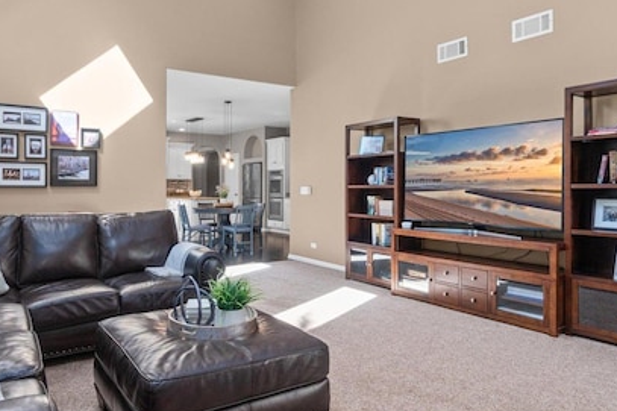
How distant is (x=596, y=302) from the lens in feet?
12.1

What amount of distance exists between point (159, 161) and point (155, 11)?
1.90 metres

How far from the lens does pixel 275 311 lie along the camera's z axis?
14.1 ft

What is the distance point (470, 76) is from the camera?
486cm

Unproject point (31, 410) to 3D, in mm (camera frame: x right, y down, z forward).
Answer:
(-627, 463, 998)

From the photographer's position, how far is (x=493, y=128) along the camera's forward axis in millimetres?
4359

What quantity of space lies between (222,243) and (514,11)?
17.5ft

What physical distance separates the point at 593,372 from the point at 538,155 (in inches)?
67.4

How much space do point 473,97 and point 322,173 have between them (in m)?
2.38

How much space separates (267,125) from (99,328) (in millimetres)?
9569

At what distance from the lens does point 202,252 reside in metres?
3.61

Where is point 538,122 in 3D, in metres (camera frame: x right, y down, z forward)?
(1.85, -0.68, 4.07)

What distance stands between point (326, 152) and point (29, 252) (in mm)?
4153

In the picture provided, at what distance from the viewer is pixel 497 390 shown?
280 cm

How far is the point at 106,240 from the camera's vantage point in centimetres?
367

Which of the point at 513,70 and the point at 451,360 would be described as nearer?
the point at 451,360

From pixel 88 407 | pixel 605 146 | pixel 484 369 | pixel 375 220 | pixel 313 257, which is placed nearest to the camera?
pixel 88 407

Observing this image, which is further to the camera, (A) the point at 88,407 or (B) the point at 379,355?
(B) the point at 379,355

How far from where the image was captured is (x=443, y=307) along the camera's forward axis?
4570 millimetres

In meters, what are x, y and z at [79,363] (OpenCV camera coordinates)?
(-1.50, 1.03, 2.93)

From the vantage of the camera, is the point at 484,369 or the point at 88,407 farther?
the point at 484,369

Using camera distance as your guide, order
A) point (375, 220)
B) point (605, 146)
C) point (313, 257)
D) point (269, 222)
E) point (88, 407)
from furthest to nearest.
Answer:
point (269, 222), point (313, 257), point (375, 220), point (605, 146), point (88, 407)

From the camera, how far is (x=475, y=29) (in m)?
4.82
